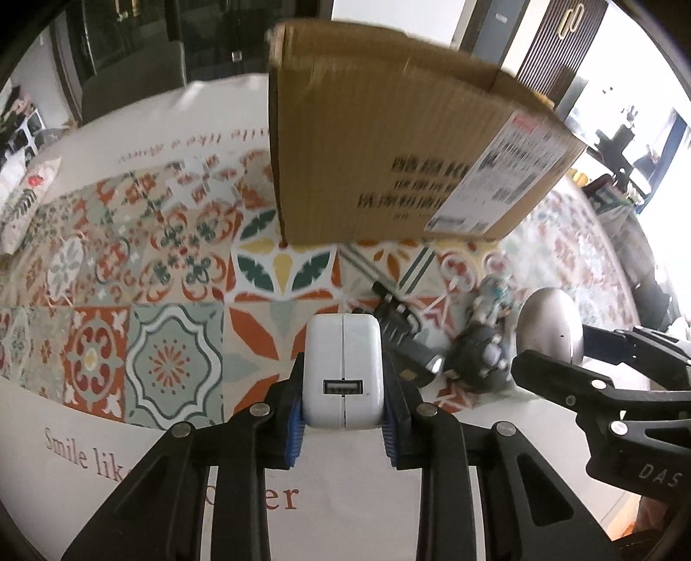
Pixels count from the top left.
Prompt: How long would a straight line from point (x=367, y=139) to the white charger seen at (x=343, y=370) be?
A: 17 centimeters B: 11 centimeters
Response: B

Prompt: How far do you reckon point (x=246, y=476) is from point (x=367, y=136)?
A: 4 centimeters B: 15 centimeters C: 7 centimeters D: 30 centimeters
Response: B

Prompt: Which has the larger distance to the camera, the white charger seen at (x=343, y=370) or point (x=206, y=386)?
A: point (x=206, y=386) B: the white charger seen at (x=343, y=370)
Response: A

